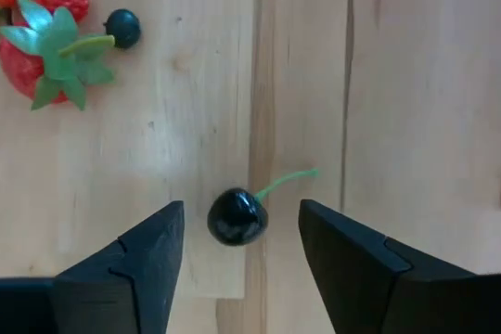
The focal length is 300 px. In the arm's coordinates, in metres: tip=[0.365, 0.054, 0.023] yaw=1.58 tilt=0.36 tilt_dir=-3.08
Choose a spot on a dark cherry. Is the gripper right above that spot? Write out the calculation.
Dark cherry: at (237, 216)
Where the gripper would land: (245, 210)
Gap right in the picture ≈ -0.003 m
Gap up in the picture ≈ -0.003 m
Picture right, in the arm's axes = (cos(yaw), sin(yaw)) = (cos(1.58), sin(1.58)) = (-0.009, 1.000)
Picture up, in the arm's axes = (-sin(yaw), cos(yaw)) = (-1.000, -0.009)
Move = gap right × picture right + gap up × picture up = -0.003 × (-0.009, 1.000) + (-0.003) × (-1.000, -0.009) = (0.003, -0.003) m
New position = tip + move = (0.365, 0.054) + (0.003, -0.003) = (0.368, 0.051) m
Length of the move = √(0.003² + (-0.003)²) = 0.004 m
Lined up (within 0.02 m)? 0.004 < 0.02, so yes
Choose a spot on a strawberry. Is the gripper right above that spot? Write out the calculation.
Strawberry: at (43, 57)
Where the gripper would land: (245, 210)
Gap right in the picture ≈ -0.074 m
Gap up in the picture ≈ 0.058 m
Picture right, in the arm's axes = (cos(yaw), sin(yaw)) = (cos(1.58), sin(1.58)) = (-0.009, 1.000)
Picture up, in the arm's axes = (-sin(yaw), cos(yaw)) = (-1.000, -0.009)
Move = gap right × picture right + gap up × picture up = -0.074 × (-0.009, 1.000) + 0.058 × (-1.000, -0.009) = (-0.057, -0.075) m
New position = tip + move = (0.365, 0.054) + (-0.057, -0.075) = (0.308, -0.021) m
Length of the move = √((-0.057)² + (-0.075)²) = 0.094 m
Lined up (within 0.02 m)? 0.094 ≥ 0.02, so no
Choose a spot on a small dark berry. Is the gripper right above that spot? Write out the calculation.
Small dark berry: at (122, 27)
Where the gripper would land: (245, 210)
Gap right in the picture ≈ -0.051 m
Gap up in the picture ≈ 0.076 m
Picture right, in the arm's axes = (cos(yaw), sin(yaw)) = (cos(1.58), sin(1.58)) = (-0.009, 1.000)
Picture up, in the arm's axes = (-sin(yaw), cos(yaw)) = (-1.000, -0.009)
Move = gap right × picture right + gap up × picture up = -0.051 × (-0.009, 1.000) + 0.076 × (-1.000, -0.009) = (-0.076, -0.052) m
New position = tip + move = (0.365, 0.054) + (-0.076, -0.052) = (0.289, 0.002) m
Length of the move = √((-0.076)² + (-0.052)²) = 0.092 m
Lined up (within 0.02 m)? 0.092 ≥ 0.02, so no
